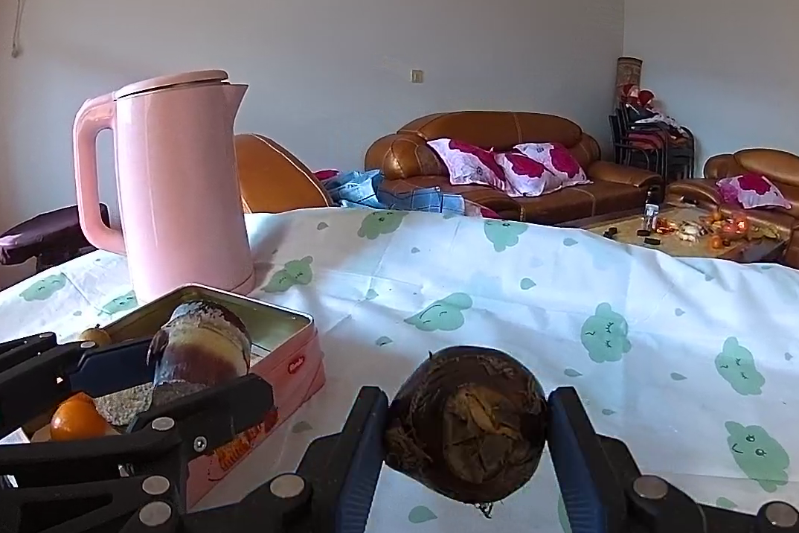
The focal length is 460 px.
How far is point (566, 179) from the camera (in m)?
2.98
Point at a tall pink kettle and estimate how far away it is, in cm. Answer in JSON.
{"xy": [180, 233], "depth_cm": 36.5}
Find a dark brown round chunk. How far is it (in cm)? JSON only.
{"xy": [465, 431], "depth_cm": 10.5}
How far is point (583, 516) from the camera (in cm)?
7.8
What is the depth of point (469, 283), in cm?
43.1
